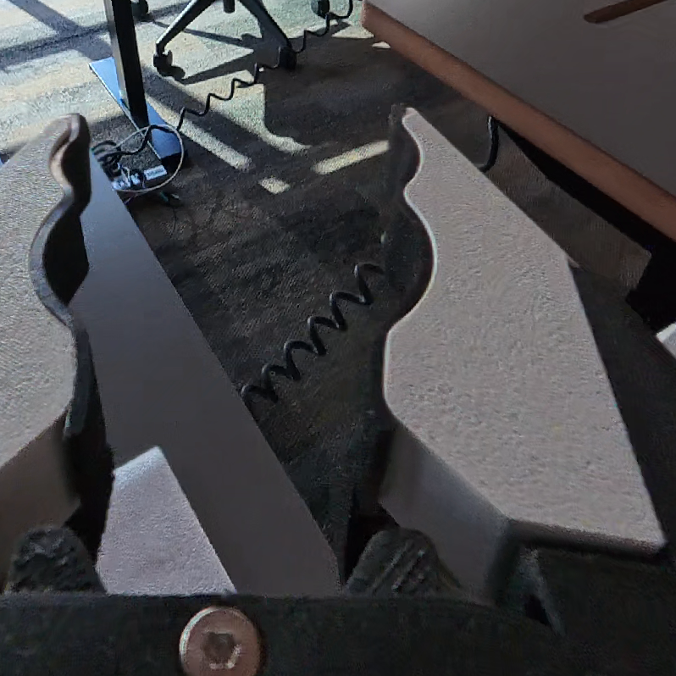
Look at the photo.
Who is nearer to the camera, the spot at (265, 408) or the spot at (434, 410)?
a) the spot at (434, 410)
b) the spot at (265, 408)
a

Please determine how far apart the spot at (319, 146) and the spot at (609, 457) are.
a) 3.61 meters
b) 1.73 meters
b

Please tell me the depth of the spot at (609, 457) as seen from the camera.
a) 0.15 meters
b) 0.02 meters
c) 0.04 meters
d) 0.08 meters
d

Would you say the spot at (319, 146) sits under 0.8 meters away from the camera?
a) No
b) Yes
a

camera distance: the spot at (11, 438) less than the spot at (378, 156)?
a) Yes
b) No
a

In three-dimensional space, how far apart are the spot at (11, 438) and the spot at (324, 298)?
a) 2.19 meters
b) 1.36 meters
b

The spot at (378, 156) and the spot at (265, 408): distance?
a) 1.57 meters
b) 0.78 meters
b

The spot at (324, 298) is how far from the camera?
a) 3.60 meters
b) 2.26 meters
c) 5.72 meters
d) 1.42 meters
d

